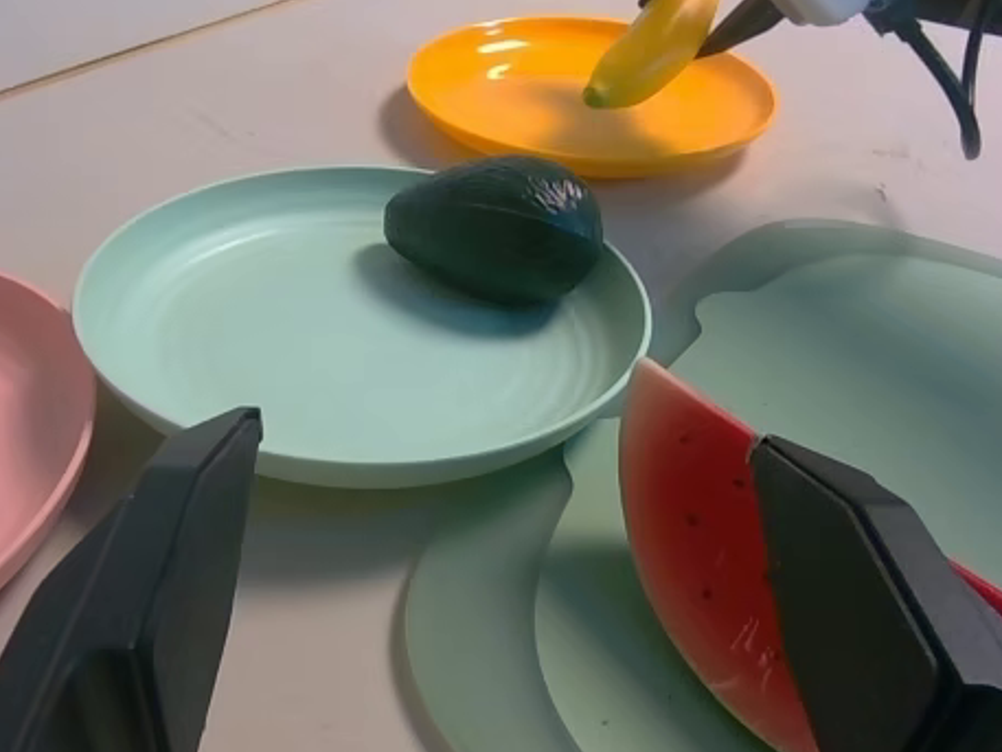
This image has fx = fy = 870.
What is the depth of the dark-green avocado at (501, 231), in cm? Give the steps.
Real span ~ 8.2 cm
Endpoints: (384, 231), (601, 231)
Span in pixels = 601 - 384 = 217 px
Depth = focal length * real span / span in pixels = 870 * 8.2 / 217 = 32.9 cm
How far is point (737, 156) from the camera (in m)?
0.43
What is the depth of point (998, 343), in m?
0.31
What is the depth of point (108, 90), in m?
0.48
